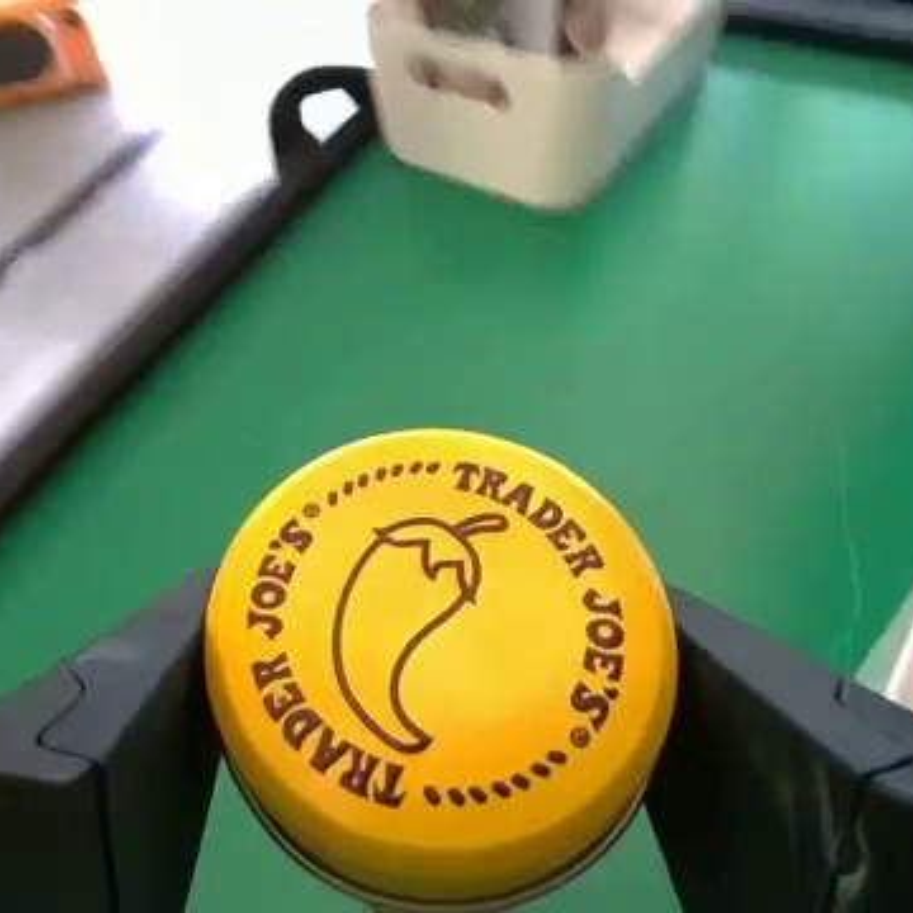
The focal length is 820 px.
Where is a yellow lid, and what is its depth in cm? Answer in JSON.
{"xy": [440, 630], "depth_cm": 7.8}
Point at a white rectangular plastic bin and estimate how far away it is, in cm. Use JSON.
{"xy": [513, 123], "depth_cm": 38.5}
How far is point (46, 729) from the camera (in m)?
0.063
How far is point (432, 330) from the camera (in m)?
0.381
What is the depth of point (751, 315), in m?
0.361
